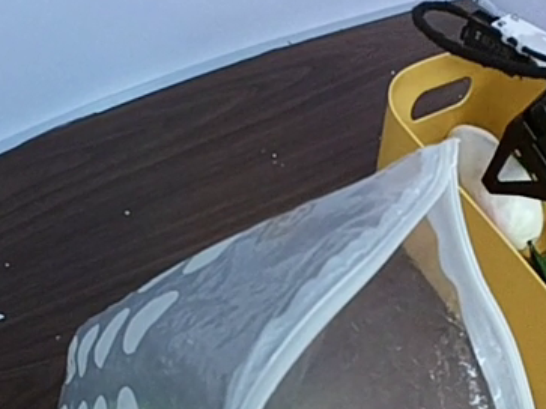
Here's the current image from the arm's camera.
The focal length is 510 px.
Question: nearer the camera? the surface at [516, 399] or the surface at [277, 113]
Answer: surface at [516, 399]

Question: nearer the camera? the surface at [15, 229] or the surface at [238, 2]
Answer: surface at [15, 229]

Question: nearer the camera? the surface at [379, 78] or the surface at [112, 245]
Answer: surface at [112, 245]

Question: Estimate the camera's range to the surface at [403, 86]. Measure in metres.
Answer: 0.38

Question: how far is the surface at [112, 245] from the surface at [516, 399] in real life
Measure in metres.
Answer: 0.33

